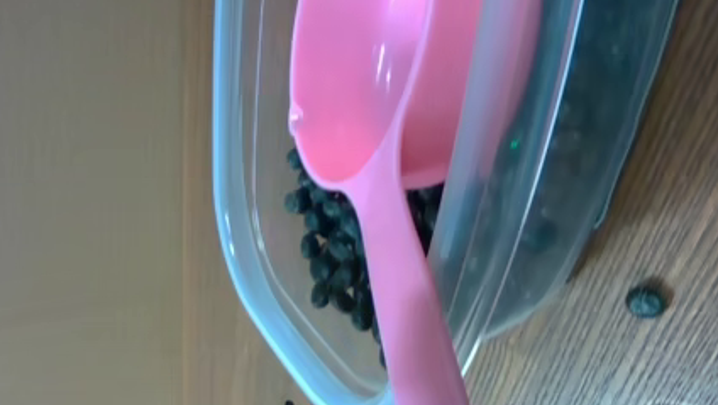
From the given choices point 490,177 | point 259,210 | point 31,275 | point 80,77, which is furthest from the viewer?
point 31,275

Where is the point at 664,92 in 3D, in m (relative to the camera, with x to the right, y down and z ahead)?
(0.076, -0.028, 0.132)

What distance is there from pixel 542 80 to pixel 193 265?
1.498 ft

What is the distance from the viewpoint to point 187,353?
0.55m

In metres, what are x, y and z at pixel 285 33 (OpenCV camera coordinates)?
(-0.022, -0.052, 0.174)

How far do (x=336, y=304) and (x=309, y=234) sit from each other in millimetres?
28

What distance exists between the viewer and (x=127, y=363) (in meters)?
0.55

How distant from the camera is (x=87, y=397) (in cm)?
53.7

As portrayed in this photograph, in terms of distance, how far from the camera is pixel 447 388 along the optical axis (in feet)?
0.28

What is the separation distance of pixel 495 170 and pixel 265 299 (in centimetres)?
10.9

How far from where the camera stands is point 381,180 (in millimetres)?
107

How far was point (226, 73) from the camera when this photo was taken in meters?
0.17

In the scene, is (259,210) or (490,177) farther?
(259,210)

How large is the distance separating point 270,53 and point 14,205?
356 millimetres

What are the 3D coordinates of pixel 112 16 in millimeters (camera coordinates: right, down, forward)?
(-179, -135, 425)

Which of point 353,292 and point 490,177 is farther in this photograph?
point 353,292

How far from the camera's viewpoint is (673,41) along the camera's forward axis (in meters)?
0.13

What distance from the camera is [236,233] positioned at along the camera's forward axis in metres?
0.19

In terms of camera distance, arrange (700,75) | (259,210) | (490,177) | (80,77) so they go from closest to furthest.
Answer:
1. (490,177)
2. (700,75)
3. (259,210)
4. (80,77)

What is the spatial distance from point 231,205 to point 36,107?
31.1 centimetres

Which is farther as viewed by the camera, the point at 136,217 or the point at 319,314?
the point at 136,217

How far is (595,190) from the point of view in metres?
0.14

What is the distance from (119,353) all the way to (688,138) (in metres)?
0.54
